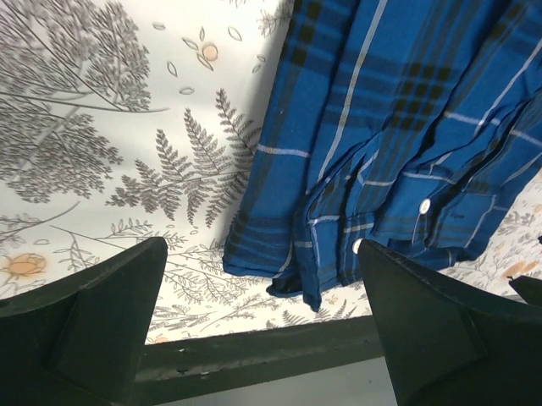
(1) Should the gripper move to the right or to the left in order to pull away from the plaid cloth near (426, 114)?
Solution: left
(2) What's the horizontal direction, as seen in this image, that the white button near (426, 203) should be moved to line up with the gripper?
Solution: left
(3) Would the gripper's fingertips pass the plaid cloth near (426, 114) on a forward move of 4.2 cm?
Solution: nope
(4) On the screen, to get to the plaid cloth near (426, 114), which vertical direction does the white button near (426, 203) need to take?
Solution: up
